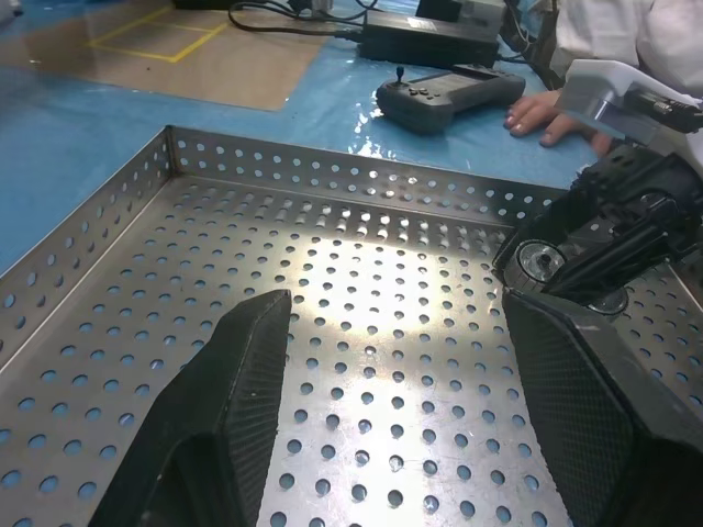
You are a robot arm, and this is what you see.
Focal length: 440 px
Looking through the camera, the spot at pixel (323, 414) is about 20 cm away.
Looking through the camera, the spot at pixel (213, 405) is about 6 cm away.
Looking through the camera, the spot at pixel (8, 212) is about 27 cm away.
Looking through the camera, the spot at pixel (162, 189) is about 31 cm away.
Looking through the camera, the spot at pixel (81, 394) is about 19 cm away.
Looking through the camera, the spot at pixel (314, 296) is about 26 cm away.
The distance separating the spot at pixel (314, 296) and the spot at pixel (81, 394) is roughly 12 cm.
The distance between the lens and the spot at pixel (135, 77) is 47 cm.
